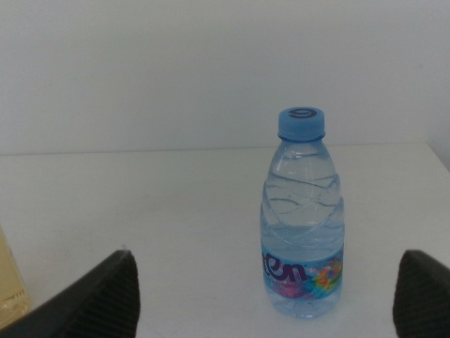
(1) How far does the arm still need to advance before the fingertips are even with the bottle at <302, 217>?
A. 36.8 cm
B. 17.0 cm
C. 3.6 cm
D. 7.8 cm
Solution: B
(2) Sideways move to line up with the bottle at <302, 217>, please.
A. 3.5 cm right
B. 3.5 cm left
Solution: A
